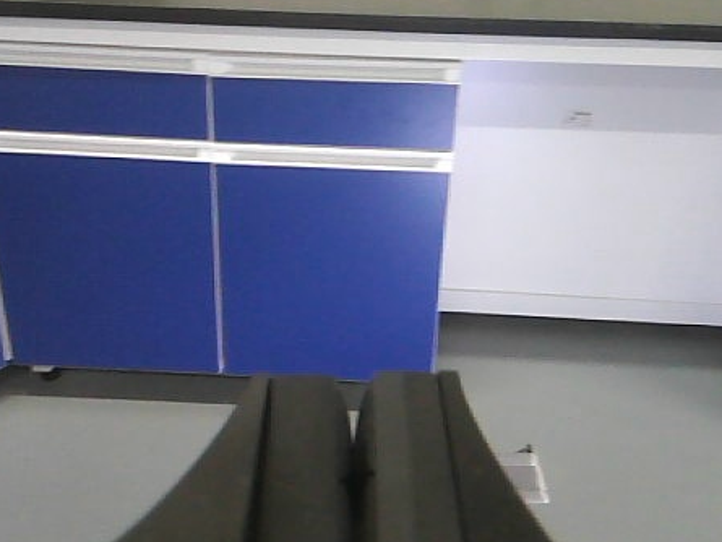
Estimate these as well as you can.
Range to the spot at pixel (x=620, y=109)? Maybe 1.59 meters.
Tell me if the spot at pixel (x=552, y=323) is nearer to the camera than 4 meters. Yes.
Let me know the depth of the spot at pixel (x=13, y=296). Approximately 1.42 meters.
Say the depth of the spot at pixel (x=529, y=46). Its depth is about 1.16 meters.
